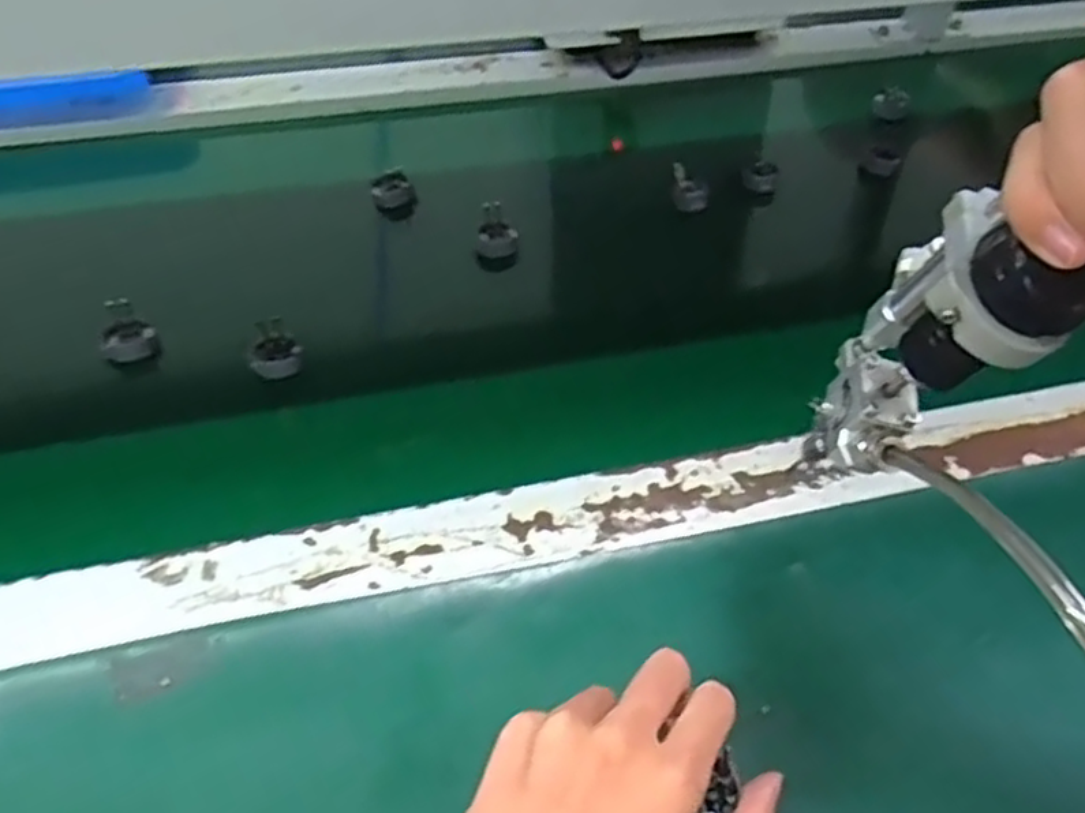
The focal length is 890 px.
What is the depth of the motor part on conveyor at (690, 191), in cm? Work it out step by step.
Edges: (680, 162), (681, 212)
Actual size ≈ 3.7 cm
Size in the image = √((681 - 680)² + (212 - 162)²) = 50 px
Distance = focal length · actual size / size in the image = 890 · 3.7 / 50 = 65.9 cm
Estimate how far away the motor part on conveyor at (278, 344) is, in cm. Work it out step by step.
Edges: (274, 316), (274, 380)
Actual size ≈ 3.8 cm
Size in the image = 380 - 316 = 64 px
Distance = focal length · actual size / size in the image = 890 · 3.8 / 64 = 52.8 cm
